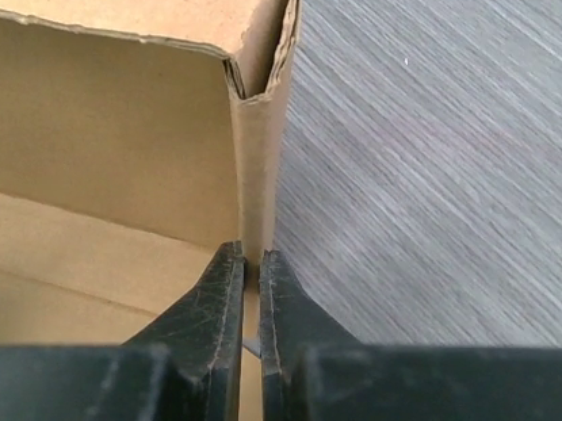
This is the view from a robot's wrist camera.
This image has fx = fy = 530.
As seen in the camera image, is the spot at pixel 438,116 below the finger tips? No
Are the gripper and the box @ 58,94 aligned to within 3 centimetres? No
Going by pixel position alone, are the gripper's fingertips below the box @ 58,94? Yes
